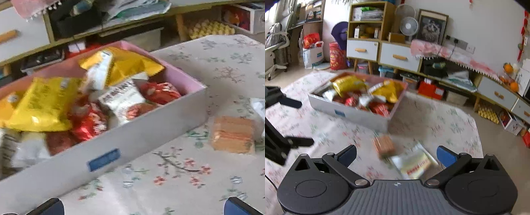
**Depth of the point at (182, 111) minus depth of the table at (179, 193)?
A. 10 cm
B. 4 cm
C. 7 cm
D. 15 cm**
B.

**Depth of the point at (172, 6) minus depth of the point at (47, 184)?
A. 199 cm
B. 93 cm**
B.

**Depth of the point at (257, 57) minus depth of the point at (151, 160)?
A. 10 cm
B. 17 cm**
B.

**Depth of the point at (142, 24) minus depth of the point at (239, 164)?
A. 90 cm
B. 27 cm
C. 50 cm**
A.

